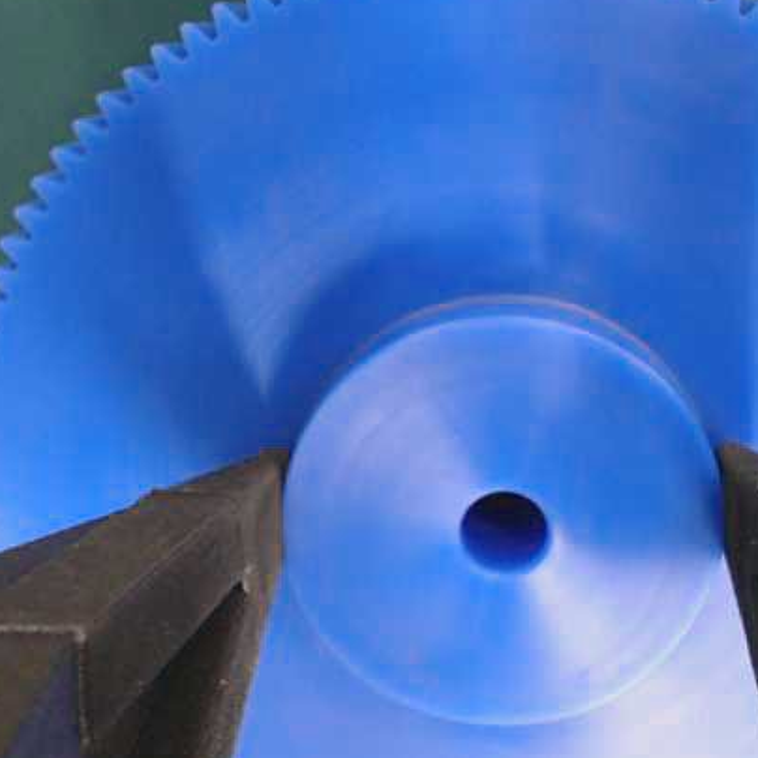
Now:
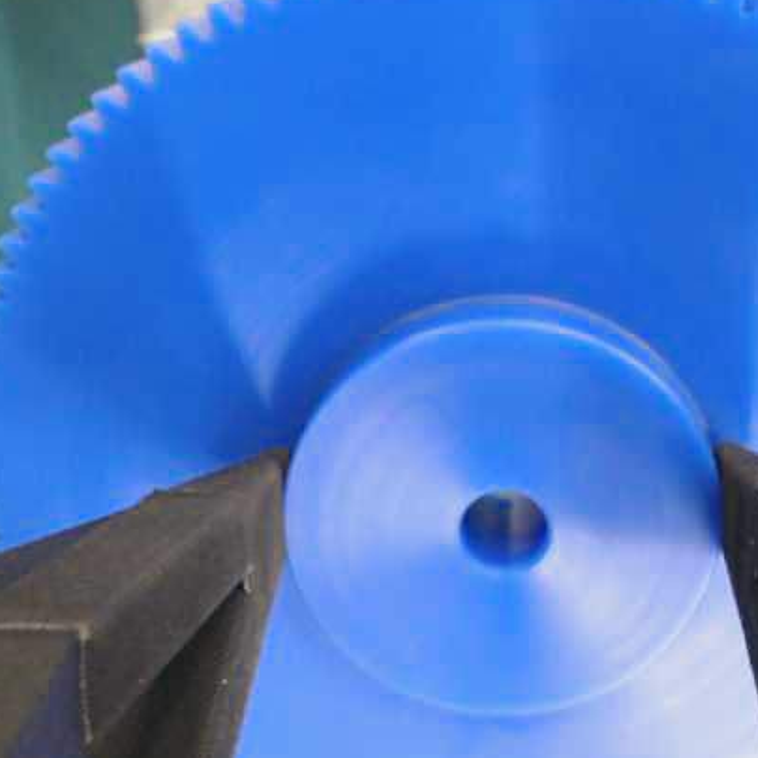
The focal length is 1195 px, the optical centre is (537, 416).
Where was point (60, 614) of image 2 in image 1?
on the gripper
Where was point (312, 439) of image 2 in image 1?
moved
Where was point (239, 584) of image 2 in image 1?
on the gripper
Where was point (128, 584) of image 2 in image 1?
on the gripper
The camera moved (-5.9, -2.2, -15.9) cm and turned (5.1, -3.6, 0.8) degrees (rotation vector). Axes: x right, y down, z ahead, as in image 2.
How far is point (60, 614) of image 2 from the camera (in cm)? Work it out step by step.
Match in image 1: it moves with the camera, so can't triangulate
Estimated depth ~ 10.3 cm
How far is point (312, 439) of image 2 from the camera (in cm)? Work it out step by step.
Match in image 1: it moved, so can't triangulate
Estimated depth ~ 16.2 cm
